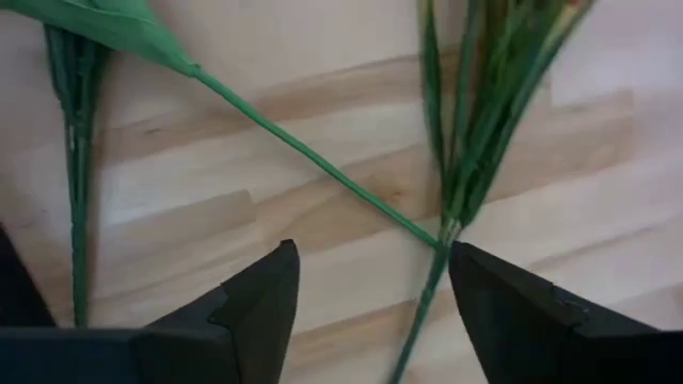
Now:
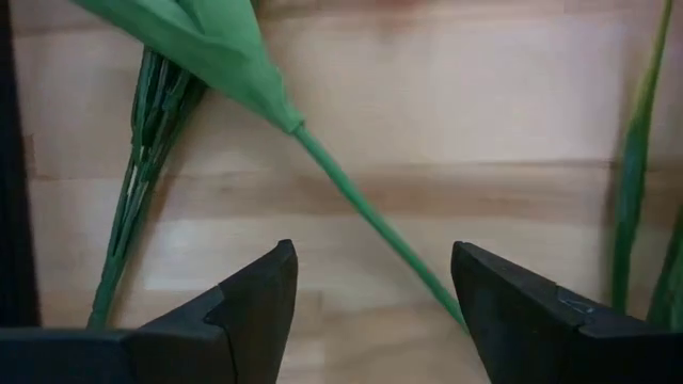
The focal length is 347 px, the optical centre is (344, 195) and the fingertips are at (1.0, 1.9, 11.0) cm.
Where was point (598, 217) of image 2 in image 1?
[418, 94]
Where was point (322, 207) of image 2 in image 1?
[231, 128]
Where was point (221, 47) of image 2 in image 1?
[118, 17]
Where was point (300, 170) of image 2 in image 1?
[207, 103]
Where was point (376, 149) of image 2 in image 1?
[260, 76]
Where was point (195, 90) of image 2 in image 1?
[102, 54]
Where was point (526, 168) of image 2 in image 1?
[367, 69]
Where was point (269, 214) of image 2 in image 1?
[191, 143]
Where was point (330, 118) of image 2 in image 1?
[218, 59]
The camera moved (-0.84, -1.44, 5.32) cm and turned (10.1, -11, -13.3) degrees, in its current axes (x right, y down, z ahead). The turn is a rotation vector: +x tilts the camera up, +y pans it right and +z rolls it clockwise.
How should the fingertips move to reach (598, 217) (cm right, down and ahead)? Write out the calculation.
Same point in image 1: (418, 94)
Lens distortion: small
Without the rotation = (418, 94) rotated by (-10.1, 11, 13.3) degrees = (503, 181)
Disparity in x = 503 - 598 = -95 px
Pixels from centre = 503 - 344 = 159 px
Depth = (focal length · move right - pixels from centre · move ahead) / disparity = (347 · (-0.84) - 159 · 5.32) / (-95) = (-291.48 - 845.88) / (-95) = -1137.36 / (-95) = 12.0 cm
Right of the camera = (x - centre x) · depth / focal length = (598 - 344) · 12.0 / 347 = 8.8 cm
Down from the camera = (y - centre y) · depth / focal length = (217 - 195) · 12.0 / 347 = 0.8 cm
From the fingertips = (right, down, depth) - fingertips = (8.8, 0.8, 12.0) - (1.0, 1.9, 11.0) = (7.8, -1.1, 1.0) cm
Between the fingers? no
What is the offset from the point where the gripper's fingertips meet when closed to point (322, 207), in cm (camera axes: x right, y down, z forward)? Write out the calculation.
Same point in image 1: (231, 128)
Lens distortion: small
Without the rotation = (231, 128) rotated by (-10.1, 11, 13.3) degrees = (313, 176)
Disparity in y = 176 - 207 = -31 px
Pixels from centre = 176 - 195 = -19 px
Depth = (focal length · move down - pixels from centre · move ahead) / disparity = (347 · (-1.44) - (-19) · 5.32) / (-31) = (-499.68 - (-101.08)) / (-31) = -398.6 / (-31) = 12.9 cm
Right of the camera = (x - centre x) · depth / focal length = (322 - 344) · 12.9 / 347 = -0.8 cm
Down from the camera = (y - centre y) · depth / focal length = (207 - 195) · 12.9 / 347 = 0.4 cm
From the fingertips = (right, down, depth) - fingertips = (-0.8, 0.4, 12.9) - (1.0, 1.9, 11.0) = (-1.8, -1.5, 1.9) cm
Between the fingers? no
